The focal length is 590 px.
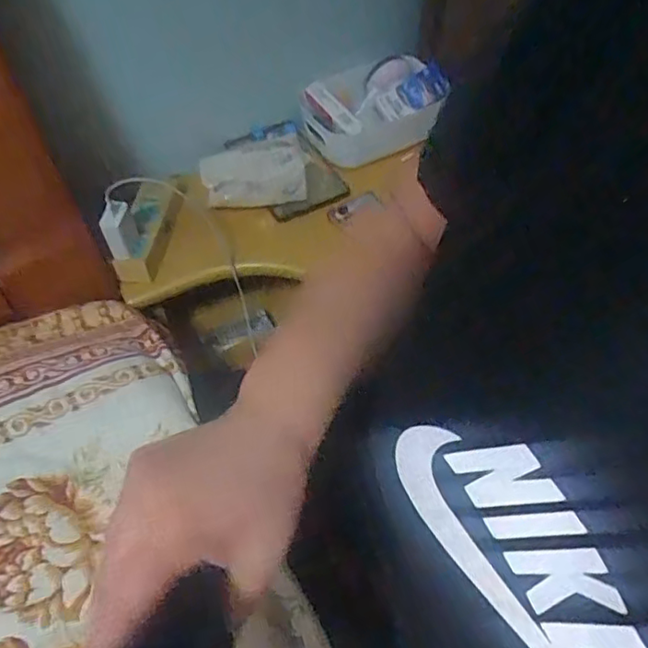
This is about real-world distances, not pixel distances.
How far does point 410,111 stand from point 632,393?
0.746 metres

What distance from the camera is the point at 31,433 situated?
576mm

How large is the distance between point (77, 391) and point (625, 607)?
0.540m

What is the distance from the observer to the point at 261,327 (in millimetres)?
923

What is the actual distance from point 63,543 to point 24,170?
0.395 meters

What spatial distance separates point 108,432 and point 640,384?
19.68 inches

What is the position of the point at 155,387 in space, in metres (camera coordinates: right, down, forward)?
(-0.179, 0.067, 0.609)

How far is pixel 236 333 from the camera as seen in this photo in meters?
0.906

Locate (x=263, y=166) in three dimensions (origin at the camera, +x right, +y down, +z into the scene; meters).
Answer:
(-0.084, -0.218, 0.808)

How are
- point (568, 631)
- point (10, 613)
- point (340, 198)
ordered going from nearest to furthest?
point (568, 631) → point (10, 613) → point (340, 198)

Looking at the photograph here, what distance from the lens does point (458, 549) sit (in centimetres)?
25.1

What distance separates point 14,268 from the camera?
2.146 ft

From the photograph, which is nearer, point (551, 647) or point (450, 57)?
point (551, 647)

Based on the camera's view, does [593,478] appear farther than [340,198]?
No

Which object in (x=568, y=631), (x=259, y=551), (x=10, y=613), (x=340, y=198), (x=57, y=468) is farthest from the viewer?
(x=340, y=198)

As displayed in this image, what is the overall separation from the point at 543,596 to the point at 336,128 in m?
0.733

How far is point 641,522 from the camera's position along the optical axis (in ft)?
0.673

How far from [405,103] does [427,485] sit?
2.398ft

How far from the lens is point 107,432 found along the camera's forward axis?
57.9cm

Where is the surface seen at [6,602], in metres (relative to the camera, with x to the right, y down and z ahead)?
(-0.279, 0.245, 0.495)

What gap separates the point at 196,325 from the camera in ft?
2.946

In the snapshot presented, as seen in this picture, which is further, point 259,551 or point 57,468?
point 57,468

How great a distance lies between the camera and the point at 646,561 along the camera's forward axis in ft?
0.660
